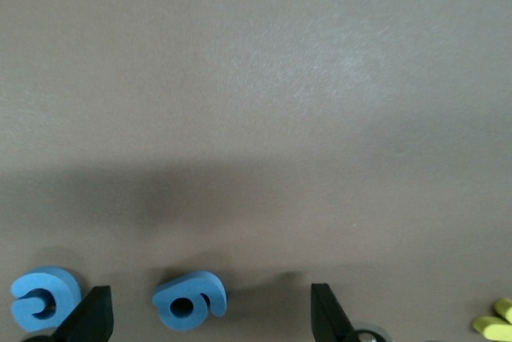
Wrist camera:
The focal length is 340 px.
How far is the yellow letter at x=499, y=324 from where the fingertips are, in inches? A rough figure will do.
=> 5 in.
